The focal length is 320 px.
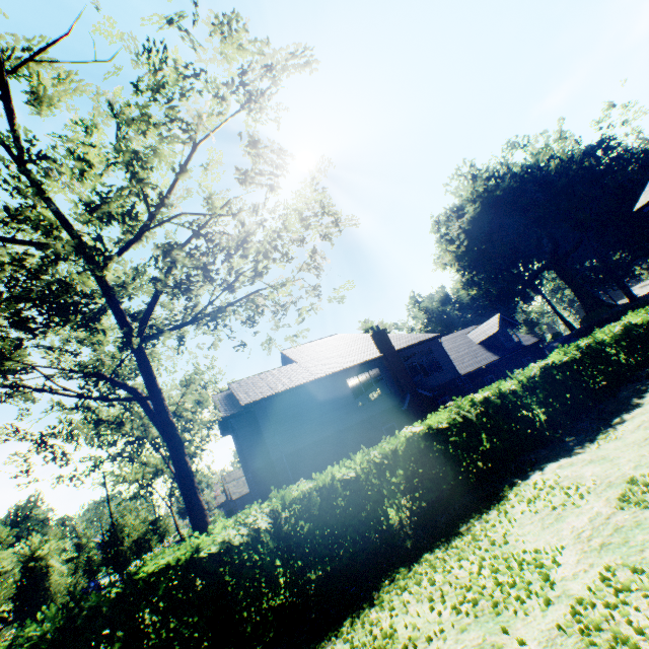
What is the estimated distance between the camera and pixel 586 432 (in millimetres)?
11078

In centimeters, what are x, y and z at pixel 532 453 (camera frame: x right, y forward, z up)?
(704, 1096, -437)

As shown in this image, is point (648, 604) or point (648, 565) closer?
point (648, 604)

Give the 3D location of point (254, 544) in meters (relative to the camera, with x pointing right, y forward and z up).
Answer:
(-1.69, 7.76, -5.25)

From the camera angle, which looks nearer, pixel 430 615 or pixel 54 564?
pixel 430 615

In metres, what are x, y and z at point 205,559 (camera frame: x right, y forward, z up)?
(-2.86, 7.78, -5.63)

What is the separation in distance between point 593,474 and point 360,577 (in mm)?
5780

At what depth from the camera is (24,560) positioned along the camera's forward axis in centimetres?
1714

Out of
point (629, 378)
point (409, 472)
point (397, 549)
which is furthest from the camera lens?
point (629, 378)

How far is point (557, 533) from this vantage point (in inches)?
223

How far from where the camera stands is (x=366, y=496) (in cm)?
918

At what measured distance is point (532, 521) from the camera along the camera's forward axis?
254 inches

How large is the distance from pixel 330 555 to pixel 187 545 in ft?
11.2

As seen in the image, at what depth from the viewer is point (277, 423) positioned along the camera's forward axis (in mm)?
18938

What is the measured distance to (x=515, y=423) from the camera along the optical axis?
38.0ft

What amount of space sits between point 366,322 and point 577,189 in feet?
137

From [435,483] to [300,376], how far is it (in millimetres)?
12553

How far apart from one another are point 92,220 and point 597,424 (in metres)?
16.7

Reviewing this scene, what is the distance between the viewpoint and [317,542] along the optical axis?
26.6 ft

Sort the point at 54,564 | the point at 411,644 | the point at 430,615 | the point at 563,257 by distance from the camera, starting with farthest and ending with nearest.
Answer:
the point at 563,257 > the point at 54,564 > the point at 430,615 > the point at 411,644

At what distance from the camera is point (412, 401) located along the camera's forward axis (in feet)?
70.9

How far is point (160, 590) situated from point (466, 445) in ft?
30.5
